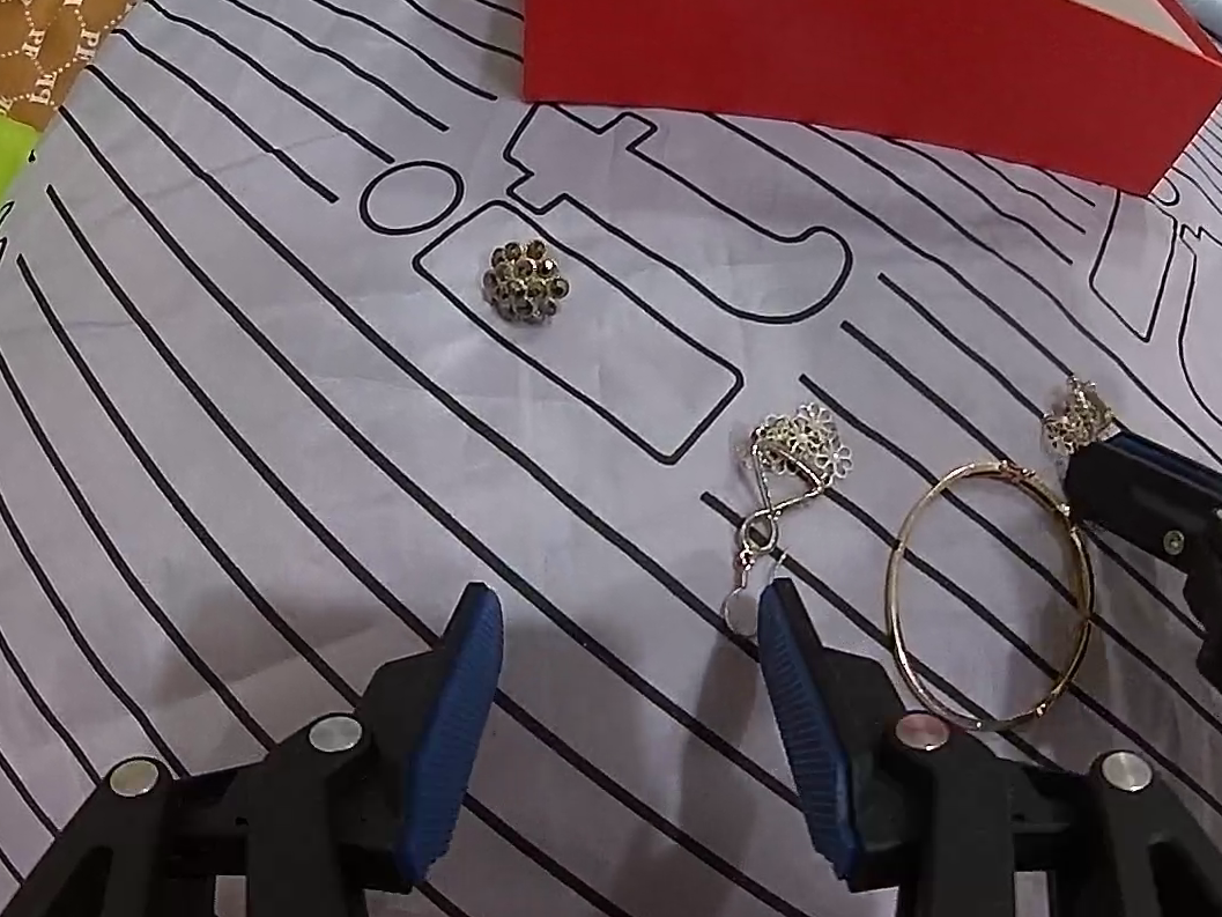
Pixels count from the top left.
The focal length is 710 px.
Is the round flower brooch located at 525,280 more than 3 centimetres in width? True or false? False.
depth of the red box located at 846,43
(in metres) 0.165 metres.
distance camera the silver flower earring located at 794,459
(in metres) 0.146 metres.
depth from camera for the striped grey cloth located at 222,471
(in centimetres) 13.0 centimetres.
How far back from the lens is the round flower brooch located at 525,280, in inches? 5.8 inches.
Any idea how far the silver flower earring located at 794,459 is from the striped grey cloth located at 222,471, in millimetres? 120 millimetres.
